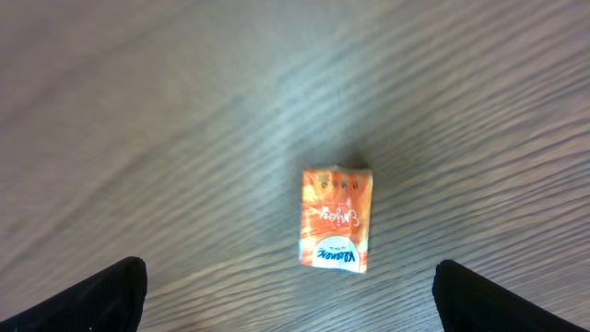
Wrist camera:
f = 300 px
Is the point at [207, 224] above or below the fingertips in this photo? above
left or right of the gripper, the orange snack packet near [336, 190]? right
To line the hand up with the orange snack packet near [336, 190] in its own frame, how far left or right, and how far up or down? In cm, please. right 3.1, then down 3.5
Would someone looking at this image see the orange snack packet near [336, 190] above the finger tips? yes
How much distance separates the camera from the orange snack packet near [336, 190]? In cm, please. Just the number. 21.5
